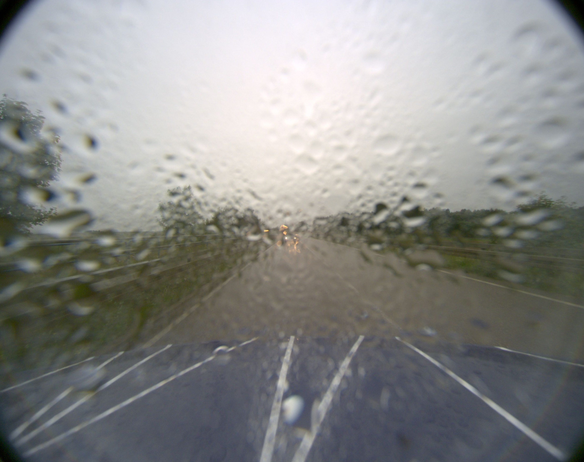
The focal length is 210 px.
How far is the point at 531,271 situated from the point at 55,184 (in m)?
16.1

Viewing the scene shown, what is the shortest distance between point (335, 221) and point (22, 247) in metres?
51.4

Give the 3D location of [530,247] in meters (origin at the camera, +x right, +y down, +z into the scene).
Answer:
(11.50, 0.67, 9.92)

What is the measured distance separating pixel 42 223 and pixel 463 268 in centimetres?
1666

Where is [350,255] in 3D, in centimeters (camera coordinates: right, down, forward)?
(362, 142, 1292)

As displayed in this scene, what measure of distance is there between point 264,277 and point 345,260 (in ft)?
17.6

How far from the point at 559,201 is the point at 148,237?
23062 millimetres

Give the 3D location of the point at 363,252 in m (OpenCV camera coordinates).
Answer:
(4.99, 1.37, 14.58)

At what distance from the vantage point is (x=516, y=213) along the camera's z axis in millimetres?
10433

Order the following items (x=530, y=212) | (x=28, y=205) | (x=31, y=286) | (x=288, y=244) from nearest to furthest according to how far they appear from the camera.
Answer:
(x=31, y=286) < (x=28, y=205) < (x=530, y=212) < (x=288, y=244)

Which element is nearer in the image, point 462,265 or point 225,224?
point 462,265

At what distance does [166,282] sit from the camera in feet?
16.8

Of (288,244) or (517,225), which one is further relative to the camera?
(288,244)

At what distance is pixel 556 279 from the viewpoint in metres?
5.00

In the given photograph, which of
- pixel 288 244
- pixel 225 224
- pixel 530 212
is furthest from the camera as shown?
pixel 225 224

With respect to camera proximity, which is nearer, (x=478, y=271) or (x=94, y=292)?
(x=94, y=292)

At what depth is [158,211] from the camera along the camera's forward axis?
17547 mm

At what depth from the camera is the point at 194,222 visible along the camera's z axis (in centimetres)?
1908

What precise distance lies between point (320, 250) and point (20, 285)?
605 inches

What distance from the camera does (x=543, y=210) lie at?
375 inches

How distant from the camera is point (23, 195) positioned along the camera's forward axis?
7203mm

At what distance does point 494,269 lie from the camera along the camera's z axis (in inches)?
255

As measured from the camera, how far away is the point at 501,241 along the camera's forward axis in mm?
10373
